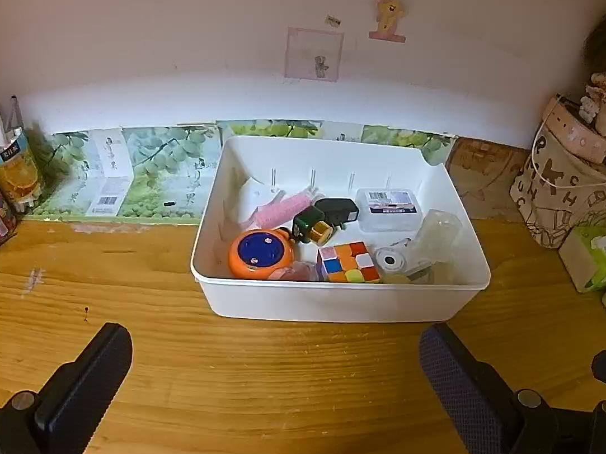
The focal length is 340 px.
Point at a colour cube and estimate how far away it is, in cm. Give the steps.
Location: (343, 263)
Edge pixels: (316, 262), (372, 262)
Size in the image = 372 - 316 = 56 px
Real size ~ 6.1 cm
Distance from the camera = focal length * real size / size in the image = 340 * 6.1 / 56 = 37.0 cm
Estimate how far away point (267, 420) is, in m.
0.29
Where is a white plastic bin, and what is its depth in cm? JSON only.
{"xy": [341, 167], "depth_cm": 49.0}
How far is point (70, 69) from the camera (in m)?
0.40
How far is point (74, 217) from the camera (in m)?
0.48
